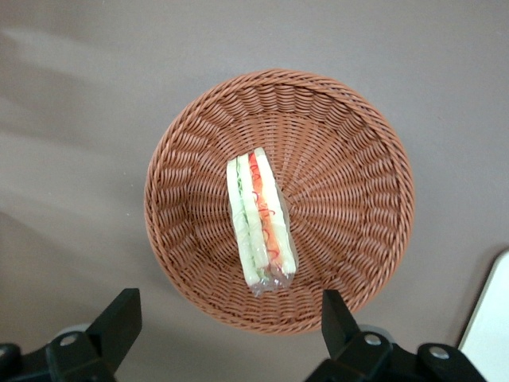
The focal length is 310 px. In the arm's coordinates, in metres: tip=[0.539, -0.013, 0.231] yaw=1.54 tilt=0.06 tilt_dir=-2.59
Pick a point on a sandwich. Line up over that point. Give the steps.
Sandwich: pixel (262, 227)
Going straight down, the gripper lands at: (247, 236)
Offset right in the image ≈ 0.014 m
Offset up in the image ≈ 0.007 m
Image right, in the arm's axes = (cos(yaw), sin(yaw)) = (cos(1.54), sin(1.54)) = (0.031, 1.000)
Image up, in the arm's axes = (-sin(yaw), cos(yaw)) = (-1.000, 0.031)
Move = offset right * image right + offset up * image up = 0.014 * (0.031, 1.000) + 0.007 * (-1.000, 0.031) = (-0.007, 0.014) m
New position = tip + move = (0.539, -0.013) + (-0.007, 0.014) = (0.532, 0.001) m
Distance to move = sqrt((-0.007)^2 + 0.014^2) = 0.016 m
Already lined up (within 0.02 m)? 0.016 < 0.02, so yes
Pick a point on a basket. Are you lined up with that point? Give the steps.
Basket: pixel (350, 159)
Going straight down, the gripper lands at: (247, 236)
Offset right in the image ≈ 0.118 m
Offset up in the image ≈ 0.070 m
Image right, in the arm's axes = (cos(yaw), sin(yaw)) = (cos(1.54), sin(1.54)) = (0.031, 1.000)
Image up, in the arm's axes = (-sin(yaw), cos(yaw)) = (-1.000, 0.031)
Move = offset right * image right + offset up * image up = 0.118 * (0.031, 1.000) + 0.070 * (-1.000, 0.031) = (-0.066, 0.120) m
New position = tip + move = (0.539, -0.013) + (-0.066, 0.120) = (0.473, 0.107) m
Distance to move = sqrt((-0.066)^2 + 0.120^2) = 0.137 m
Lined up (within 0.02 m)? 0.137 >= 0.02, so no
